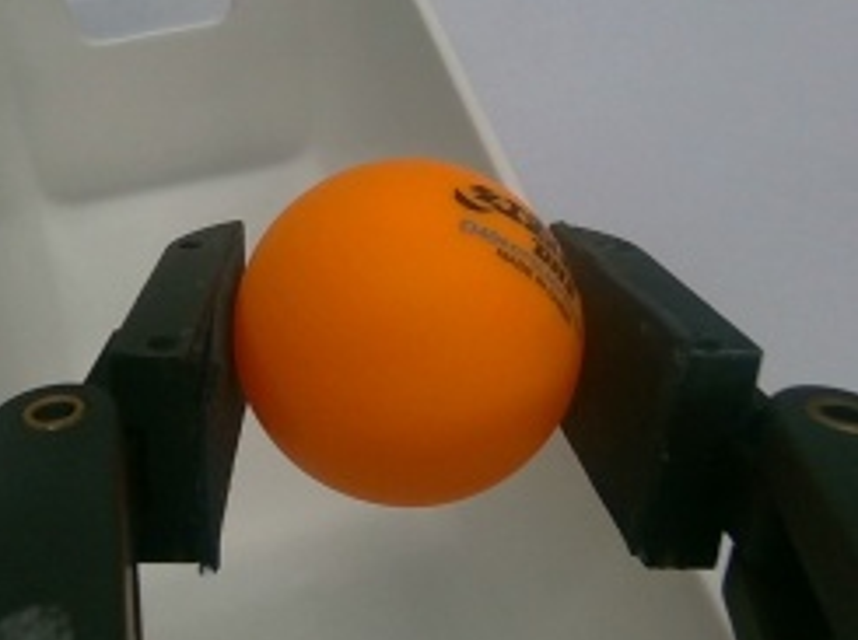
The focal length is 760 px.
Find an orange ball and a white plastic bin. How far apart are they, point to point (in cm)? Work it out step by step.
Orange ball: at (407, 306), depth: about 8.1 cm
White plastic bin: at (180, 54), depth: about 20.8 cm
Gap across the image: about 8.0 cm
Depth gap = 20.8 - 8.1 = 12.7 cm
Straight-line distance = sqrt(gap across the image^2 + depth gap^2) = sqrt(8.0^2 + 12.7^2) = 15.0 cm
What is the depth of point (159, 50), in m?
0.205
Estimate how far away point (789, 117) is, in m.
0.277
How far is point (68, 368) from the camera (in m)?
0.218
